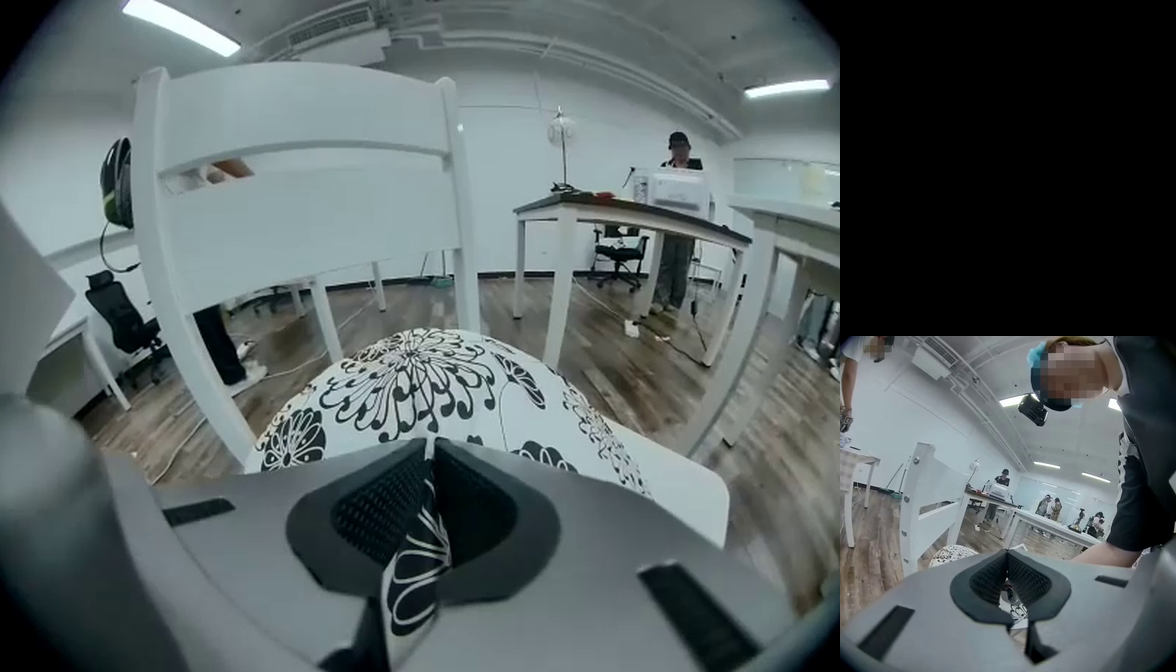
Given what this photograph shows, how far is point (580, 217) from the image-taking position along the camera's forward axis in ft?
1.833

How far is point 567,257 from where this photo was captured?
0.629 meters

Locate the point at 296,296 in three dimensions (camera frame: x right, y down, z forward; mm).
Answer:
(-1224, -379, 1996)

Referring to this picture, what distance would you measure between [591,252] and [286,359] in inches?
138.54

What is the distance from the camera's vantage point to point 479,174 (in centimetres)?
210.7

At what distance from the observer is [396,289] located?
260.9cm

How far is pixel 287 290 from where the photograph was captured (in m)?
2.727

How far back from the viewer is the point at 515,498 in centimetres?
7.6

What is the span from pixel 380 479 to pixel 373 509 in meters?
0.017

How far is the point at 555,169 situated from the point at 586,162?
1.491 feet

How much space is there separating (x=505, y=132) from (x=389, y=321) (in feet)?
8.279

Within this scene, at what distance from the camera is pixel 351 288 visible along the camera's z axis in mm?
2924

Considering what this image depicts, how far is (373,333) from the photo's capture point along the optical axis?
156.9 centimetres

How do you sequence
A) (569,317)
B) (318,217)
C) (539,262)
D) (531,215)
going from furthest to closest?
(539,262) → (569,317) → (531,215) → (318,217)

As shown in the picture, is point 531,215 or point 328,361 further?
point 328,361

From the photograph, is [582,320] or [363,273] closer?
[582,320]

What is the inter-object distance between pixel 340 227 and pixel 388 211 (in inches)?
2.07

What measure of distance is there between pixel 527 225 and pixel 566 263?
2.148 meters

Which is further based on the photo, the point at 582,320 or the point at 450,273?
the point at 450,273

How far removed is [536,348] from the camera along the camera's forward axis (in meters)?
1.139

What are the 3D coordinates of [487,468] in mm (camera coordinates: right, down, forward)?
(29, 60, 87)

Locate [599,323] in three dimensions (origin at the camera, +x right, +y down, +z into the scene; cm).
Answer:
(127.0, -7.4, 126.2)

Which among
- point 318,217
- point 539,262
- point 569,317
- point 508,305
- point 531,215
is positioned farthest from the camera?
point 539,262
